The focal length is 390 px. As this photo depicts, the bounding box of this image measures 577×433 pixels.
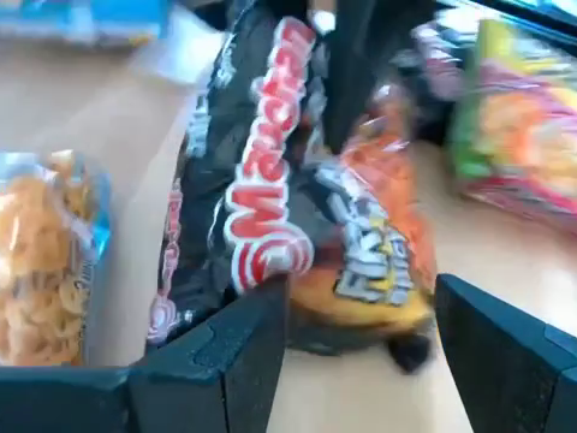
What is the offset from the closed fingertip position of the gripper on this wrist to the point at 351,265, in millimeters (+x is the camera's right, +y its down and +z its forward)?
(0, -5, 15)

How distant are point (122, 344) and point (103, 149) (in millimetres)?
99

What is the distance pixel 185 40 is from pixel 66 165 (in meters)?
0.154

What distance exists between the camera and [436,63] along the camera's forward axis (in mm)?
246

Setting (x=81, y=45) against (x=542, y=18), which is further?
(x=542, y=18)

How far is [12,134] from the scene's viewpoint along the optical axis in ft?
0.636

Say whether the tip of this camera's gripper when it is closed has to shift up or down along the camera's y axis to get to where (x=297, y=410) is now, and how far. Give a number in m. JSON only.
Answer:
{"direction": "down", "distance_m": 0.051}

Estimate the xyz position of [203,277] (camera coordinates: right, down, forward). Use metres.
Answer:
(-0.023, 0.017, 0.108)

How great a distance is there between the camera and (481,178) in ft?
0.652

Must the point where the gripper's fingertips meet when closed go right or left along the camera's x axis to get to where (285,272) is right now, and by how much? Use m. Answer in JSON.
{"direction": "left", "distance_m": 0.021}

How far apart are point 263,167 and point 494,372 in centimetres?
8.0

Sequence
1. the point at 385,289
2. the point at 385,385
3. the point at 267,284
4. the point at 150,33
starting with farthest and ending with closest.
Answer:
1. the point at 150,33
2. the point at 385,385
3. the point at 385,289
4. the point at 267,284

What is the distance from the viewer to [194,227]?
11.4cm

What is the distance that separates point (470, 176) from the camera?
200mm

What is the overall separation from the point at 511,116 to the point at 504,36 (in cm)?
5.6

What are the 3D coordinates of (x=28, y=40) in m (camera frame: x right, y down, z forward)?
(-0.147, -0.100, 0.236)

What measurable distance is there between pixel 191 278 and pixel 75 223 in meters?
0.054

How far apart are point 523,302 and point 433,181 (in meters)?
0.084

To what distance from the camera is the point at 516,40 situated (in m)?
0.219

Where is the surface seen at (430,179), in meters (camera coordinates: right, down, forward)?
(0.087, -0.022, 0.230)

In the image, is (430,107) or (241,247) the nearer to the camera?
(241,247)

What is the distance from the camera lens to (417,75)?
0.820 ft

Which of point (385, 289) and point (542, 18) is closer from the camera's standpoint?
point (385, 289)

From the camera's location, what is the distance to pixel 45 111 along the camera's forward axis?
0.677 ft

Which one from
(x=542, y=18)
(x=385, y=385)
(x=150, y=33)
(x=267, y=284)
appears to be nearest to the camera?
(x=267, y=284)

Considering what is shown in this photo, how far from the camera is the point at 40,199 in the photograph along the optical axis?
0.438ft

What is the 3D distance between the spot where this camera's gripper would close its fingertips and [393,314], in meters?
0.031
